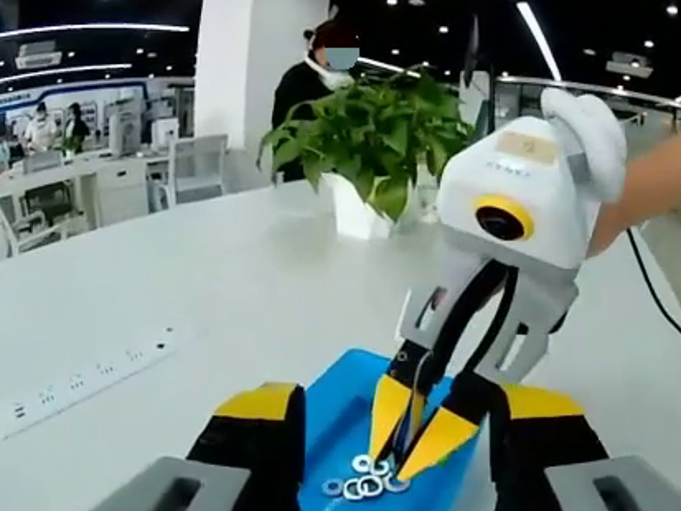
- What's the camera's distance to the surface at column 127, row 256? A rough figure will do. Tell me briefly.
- From the viewpoint of this photo, the surface at column 127, row 256 is 23 in away.
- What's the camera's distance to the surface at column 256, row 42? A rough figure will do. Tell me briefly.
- From the viewpoint of this photo, the surface at column 256, row 42 is 105 in away.
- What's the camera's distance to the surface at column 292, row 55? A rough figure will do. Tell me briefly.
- From the viewpoint of this photo, the surface at column 292, row 55 is 118 in away.
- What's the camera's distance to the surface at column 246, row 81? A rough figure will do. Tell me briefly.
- From the viewpoint of this photo, the surface at column 246, row 81 is 108 in away.
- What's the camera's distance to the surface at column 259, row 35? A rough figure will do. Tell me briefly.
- From the viewpoint of this photo, the surface at column 259, row 35 is 105 in away.
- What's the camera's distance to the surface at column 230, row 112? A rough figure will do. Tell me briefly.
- From the viewpoint of this photo, the surface at column 230, row 112 is 117 in away.
